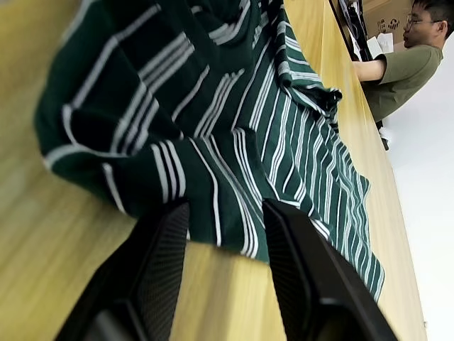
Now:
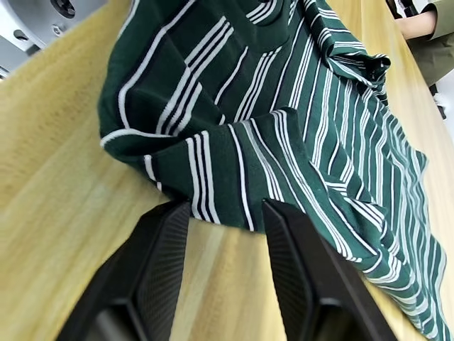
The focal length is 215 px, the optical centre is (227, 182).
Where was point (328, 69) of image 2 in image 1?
[287, 95]
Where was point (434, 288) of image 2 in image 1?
hidden
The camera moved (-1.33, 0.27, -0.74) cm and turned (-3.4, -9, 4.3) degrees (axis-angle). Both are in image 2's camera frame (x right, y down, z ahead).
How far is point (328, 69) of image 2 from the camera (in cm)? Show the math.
Match in image 1: (287, 95)
Lens distortion: small
With the camera's turn undone = (287, 95) rotated by (3.4, 9, -4.3) degrees = (320, 68)
Parallax in x = 320 - 328 = -8 px, too small to triangulate
Depth ~ 23.9 cm
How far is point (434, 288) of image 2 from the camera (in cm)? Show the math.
Match in image 1: hidden, so can't triangulate
Depth ~ 24.2 cm
